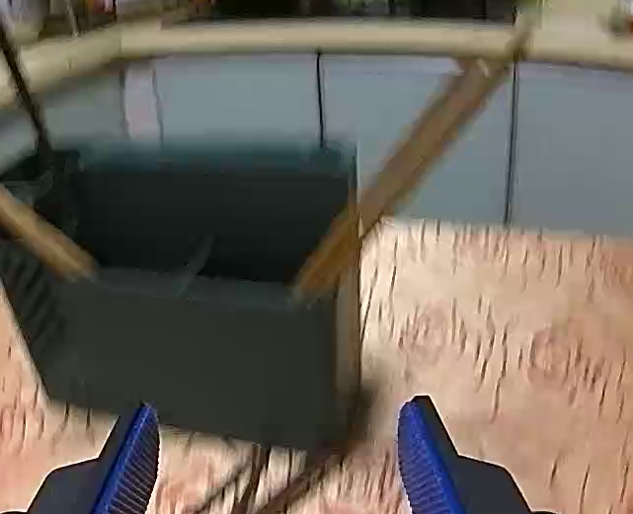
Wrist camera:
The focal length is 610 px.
Input: What's farther from the viewpoint: the spot at pixel (x=25, y=46) or the spot at pixel (x=207, y=485)? Answer in a sentence.
Output: Depth comparison of the spot at pixel (x=25, y=46) and the spot at pixel (x=207, y=485): the farther is the spot at pixel (x=25, y=46).
Input: In terms of depth, which comes first from the camera: the spot at pixel (x=509, y=125) or the spot at pixel (x=88, y=11)? Answer in a sentence.
Output: Comparing how far the spot at pixel (x=509, y=125) and the spot at pixel (x=88, y=11) are from the camera, the nearer is the spot at pixel (x=509, y=125).
Input: Along the viewing direction, how far away is the spot at pixel (x=342, y=479) in cm? No need to be exact. Answer in a sentence.
Output: The spot at pixel (x=342, y=479) lies at roughly 33 cm from the camera.
Input: Is the spot at pixel (x=625, y=279) less than 70 cm away from where the picture was taken?
Output: Yes.
Input: distance from camera to the spot at pixel (x=54, y=350) in cm? No need to be exact. Answer in a sentence.
Output: The spot at pixel (x=54, y=350) has a depth from the camera of 35 cm.
